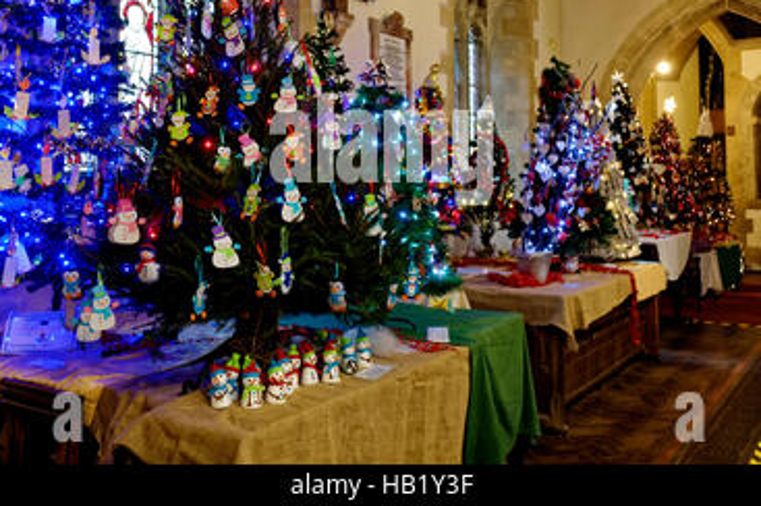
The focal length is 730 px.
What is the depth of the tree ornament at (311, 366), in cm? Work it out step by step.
Opposite edges: (310, 342), (309, 385)
True span ~ 12.9 cm
Span in pixels = sqrt((310 - 309)**2 + (385 - 342)**2) = 43 px
Depth = focal length * true span / span in pixels = 730 * 12.9 / 43 = 219.0 cm
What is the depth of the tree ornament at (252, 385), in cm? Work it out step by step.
Opposite edges: (254, 358), (251, 408)
True span ~ 13.4 cm
Span in pixels = sqrt((254 - 251)**2 + (408 - 358)**2) = 50 px
Depth = focal length * true span / span in pixels = 730 * 13.4 / 50 = 195.6 cm
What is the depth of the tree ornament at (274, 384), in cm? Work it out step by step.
Opposite edges: (275, 360), (275, 404)
True span ~ 12.1 cm
Span in pixels = 404 - 360 = 44 px
Depth = focal length * true span / span in pixels = 730 * 12.1 / 44 = 200.8 cm
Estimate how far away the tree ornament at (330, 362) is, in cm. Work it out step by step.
Opposite edges: (330, 340), (330, 383)
True span ~ 13.1 cm
Span in pixels = 383 - 340 = 43 px
Depth = focal length * true span / span in pixels = 730 * 13.1 / 43 = 222.4 cm
